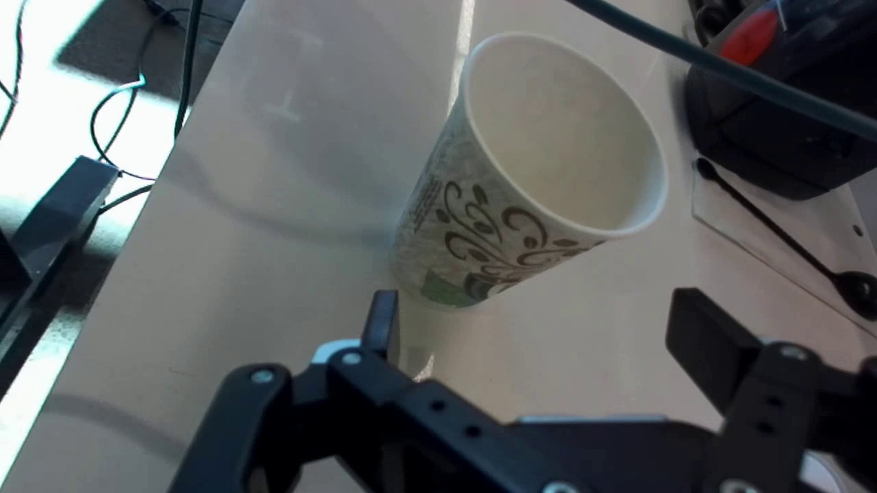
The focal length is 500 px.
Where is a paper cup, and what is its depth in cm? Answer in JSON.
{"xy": [473, 239], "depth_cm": 18.7}
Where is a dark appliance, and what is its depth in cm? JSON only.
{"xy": [774, 122], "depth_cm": 39.0}
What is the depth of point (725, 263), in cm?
37.8
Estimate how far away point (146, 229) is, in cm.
21.6
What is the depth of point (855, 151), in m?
0.399
